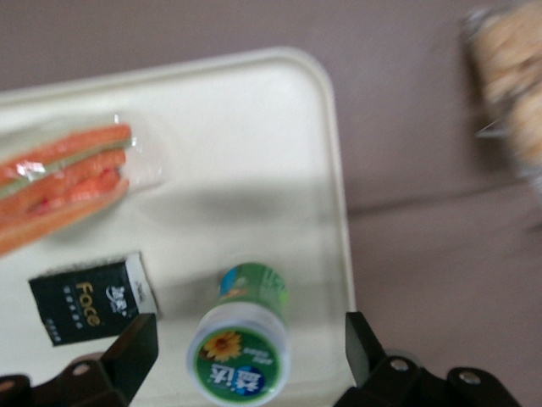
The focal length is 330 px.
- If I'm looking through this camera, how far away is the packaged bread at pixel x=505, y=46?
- I'd estimate 7.2 inches.
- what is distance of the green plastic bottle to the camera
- The green plastic bottle sits about 6.5 inches away.
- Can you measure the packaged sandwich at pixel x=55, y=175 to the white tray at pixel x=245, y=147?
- 4.5 inches
